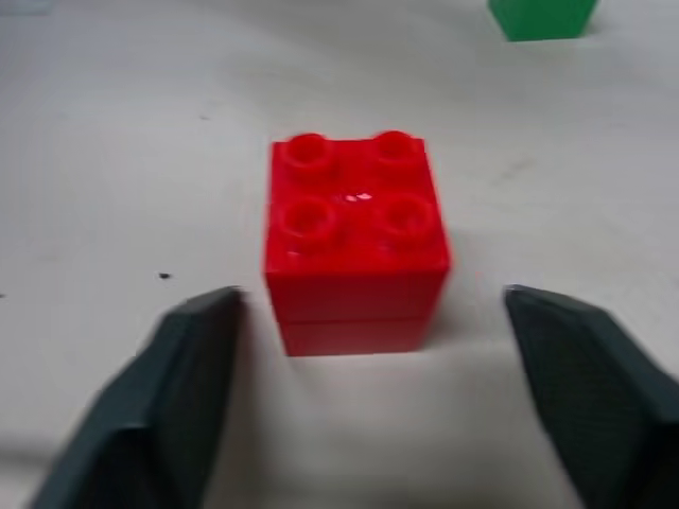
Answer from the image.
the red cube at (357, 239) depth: 7 cm
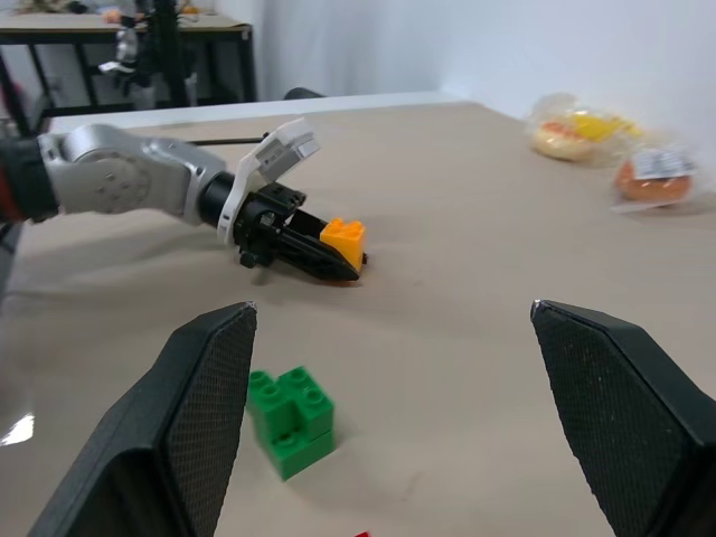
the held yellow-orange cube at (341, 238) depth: 35 cm
